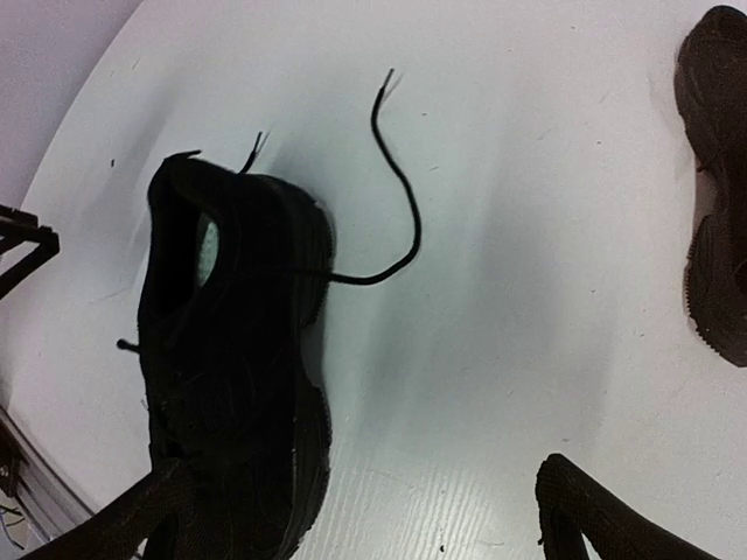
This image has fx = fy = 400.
measured fingertip distance to the shoe seen at (714, 292) (centimetres) = 21
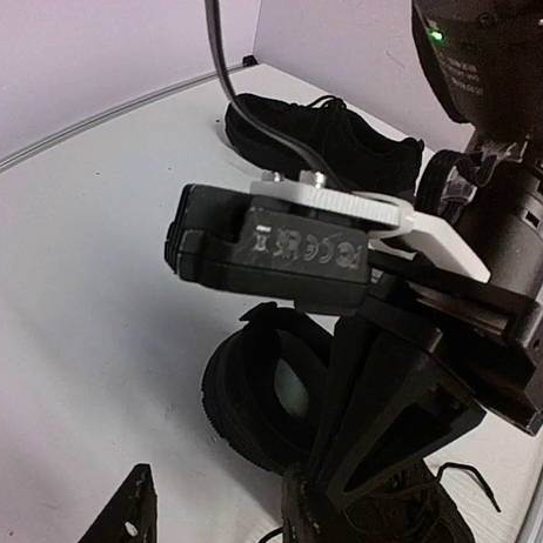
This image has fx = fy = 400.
measured fingertip distance to the shoe seen at (370, 163) (centimetres) = 39
